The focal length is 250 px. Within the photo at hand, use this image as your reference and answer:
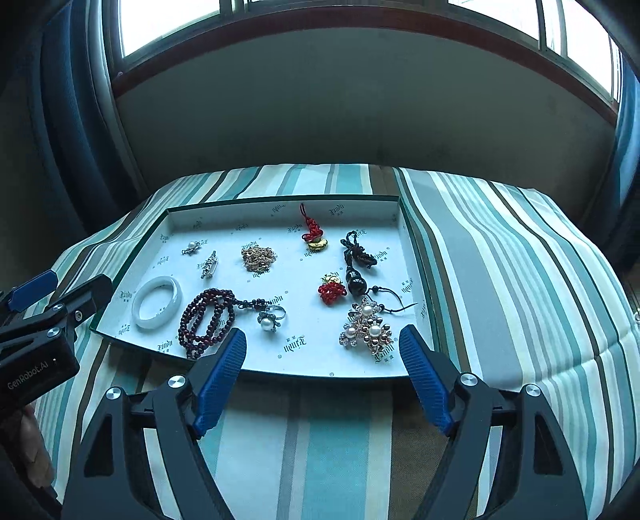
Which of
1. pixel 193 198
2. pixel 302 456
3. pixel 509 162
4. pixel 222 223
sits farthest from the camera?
pixel 509 162

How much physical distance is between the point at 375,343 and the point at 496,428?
12.9 centimetres

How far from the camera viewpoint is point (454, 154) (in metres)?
0.620

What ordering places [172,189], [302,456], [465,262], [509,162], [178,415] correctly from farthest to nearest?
[509,162], [172,189], [465,262], [302,456], [178,415]

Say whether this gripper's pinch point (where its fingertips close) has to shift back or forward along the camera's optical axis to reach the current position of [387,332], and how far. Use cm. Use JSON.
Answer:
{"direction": "forward", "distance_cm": 4.9}

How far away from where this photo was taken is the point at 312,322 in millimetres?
208

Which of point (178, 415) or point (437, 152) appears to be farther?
point (437, 152)

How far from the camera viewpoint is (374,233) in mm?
283

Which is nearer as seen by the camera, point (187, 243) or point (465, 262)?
point (465, 262)

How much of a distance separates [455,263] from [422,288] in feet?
0.278

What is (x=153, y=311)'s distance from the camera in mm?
223

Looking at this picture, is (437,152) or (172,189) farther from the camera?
(437,152)

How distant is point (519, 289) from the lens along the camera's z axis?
0.208 meters

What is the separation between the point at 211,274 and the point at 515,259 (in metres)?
0.370

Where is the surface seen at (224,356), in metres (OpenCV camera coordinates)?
(-0.038, 0.035, 0.087)

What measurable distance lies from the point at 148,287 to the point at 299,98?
1.980ft

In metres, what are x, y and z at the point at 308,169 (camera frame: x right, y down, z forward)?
(-0.024, -0.183, 0.429)

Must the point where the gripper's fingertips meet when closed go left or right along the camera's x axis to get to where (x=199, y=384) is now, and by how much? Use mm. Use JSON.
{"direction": "left", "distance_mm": 43}

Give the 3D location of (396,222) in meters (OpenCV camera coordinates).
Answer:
(0.093, -0.057, 0.290)

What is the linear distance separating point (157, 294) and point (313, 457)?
0.783 ft

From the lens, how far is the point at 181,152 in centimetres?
67.5

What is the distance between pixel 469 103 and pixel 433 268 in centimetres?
61.9

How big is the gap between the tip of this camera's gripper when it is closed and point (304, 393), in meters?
0.069

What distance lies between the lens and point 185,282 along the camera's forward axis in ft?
0.818

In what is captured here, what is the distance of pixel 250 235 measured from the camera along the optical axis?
29.6cm

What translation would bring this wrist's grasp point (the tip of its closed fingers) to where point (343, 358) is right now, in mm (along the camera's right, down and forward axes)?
(16, 35, 54)

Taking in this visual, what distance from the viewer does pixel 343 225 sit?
0.971 ft
